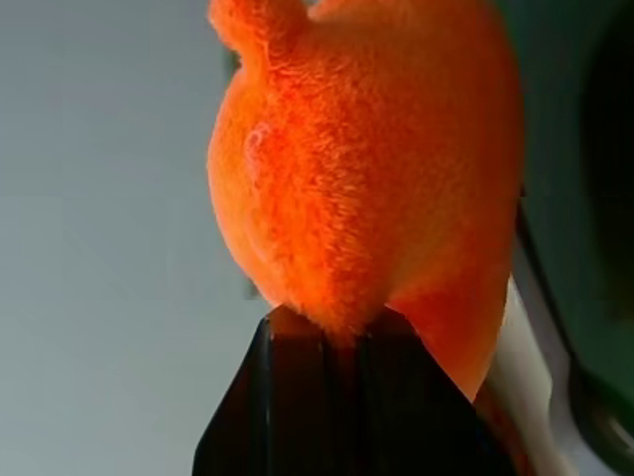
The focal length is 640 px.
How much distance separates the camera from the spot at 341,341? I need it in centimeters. 8.2
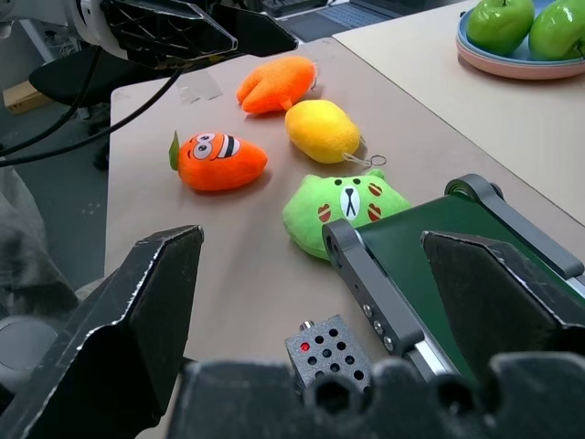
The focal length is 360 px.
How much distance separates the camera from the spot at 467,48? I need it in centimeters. 48.2
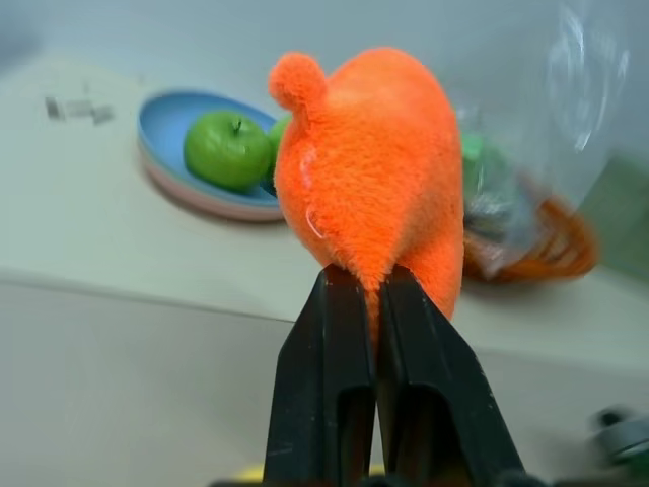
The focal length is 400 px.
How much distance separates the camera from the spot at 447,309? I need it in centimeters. 10.9
